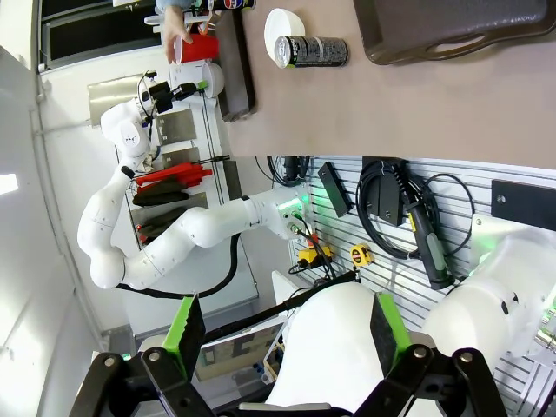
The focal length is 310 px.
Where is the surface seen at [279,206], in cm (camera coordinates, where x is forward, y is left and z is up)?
(102.6, -0.2, 2.9)

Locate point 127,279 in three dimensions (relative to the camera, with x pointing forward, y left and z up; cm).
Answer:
(84.7, 45.0, -19.0)

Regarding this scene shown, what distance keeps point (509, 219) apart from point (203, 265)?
4320 millimetres

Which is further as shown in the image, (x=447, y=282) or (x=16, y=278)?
(x=16, y=278)

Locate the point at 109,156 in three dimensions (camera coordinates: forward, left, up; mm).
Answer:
(3870, 2350, 808)

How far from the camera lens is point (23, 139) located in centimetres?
282.4

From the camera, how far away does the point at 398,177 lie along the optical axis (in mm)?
603

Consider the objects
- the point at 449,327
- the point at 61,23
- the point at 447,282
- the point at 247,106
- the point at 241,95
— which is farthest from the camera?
the point at 61,23

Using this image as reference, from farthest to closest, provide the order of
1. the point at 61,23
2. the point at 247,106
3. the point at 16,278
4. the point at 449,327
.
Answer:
the point at 61,23 → the point at 16,278 → the point at 247,106 → the point at 449,327

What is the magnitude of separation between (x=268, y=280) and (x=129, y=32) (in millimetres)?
4212

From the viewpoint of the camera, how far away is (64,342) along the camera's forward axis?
269.2 cm

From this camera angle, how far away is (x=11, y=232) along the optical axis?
2.22 metres

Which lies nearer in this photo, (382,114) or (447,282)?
(382,114)

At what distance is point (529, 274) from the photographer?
0.32 metres

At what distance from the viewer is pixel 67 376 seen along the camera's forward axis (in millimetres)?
2398

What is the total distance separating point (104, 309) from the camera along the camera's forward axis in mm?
4062

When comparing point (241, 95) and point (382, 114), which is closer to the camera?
point (382, 114)

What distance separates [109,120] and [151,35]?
13.632 feet

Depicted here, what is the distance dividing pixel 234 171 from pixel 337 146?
4.04 metres

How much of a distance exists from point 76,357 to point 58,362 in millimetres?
497

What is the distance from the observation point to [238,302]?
4.76m

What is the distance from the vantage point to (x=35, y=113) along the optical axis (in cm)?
315.2

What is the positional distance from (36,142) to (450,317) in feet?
15.01
